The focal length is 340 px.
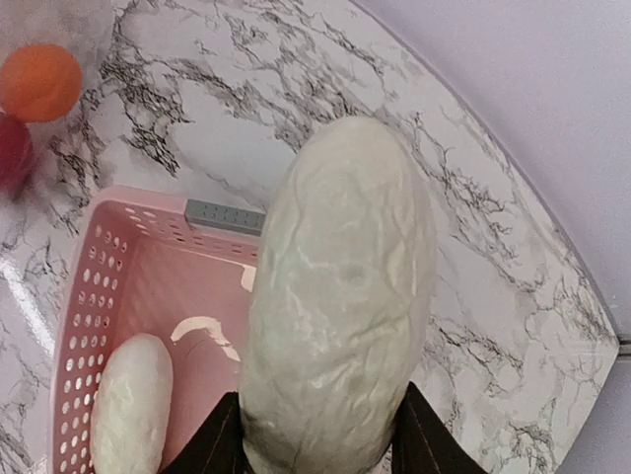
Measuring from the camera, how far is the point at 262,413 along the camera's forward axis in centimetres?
7.8

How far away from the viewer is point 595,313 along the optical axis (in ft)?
1.13

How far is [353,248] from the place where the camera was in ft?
0.25

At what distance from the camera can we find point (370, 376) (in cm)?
7.6

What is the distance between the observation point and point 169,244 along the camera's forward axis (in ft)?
0.86

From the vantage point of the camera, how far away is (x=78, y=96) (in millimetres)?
246

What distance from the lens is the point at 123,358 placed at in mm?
195

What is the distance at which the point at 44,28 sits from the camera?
0.962 ft

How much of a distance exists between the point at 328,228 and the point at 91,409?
0.24 metres

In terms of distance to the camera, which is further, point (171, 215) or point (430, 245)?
point (171, 215)

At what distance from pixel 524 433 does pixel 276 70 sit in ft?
1.59

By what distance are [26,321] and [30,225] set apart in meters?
0.09

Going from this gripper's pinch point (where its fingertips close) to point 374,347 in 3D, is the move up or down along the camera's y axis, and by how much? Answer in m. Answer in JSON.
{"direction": "up", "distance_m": 0.025}

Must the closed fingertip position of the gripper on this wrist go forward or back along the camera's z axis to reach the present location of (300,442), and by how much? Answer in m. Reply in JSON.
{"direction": "back", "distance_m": 0.019}

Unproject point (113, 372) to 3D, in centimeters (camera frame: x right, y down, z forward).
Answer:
(-13.0, 9.2, 18.9)

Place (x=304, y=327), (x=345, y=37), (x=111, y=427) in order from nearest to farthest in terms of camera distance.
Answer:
(x=304, y=327) → (x=111, y=427) → (x=345, y=37)

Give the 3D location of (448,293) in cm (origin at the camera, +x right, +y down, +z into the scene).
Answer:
(13.5, 5.7, 30.5)

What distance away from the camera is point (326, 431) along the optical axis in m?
0.07

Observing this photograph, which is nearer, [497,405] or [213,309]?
[213,309]

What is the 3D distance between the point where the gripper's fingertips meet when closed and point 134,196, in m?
0.16

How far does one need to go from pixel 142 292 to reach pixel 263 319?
0.694ft

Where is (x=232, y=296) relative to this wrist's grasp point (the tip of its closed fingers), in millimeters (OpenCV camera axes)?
(-61, -2, 170)

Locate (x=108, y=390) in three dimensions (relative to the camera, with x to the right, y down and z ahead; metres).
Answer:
(-0.133, 0.104, 0.184)

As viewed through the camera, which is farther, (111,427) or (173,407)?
(173,407)

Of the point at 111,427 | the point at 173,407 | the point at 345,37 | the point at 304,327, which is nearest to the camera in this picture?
the point at 304,327

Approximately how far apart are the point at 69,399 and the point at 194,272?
0.14 m

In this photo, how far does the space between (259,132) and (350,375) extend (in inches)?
10.69
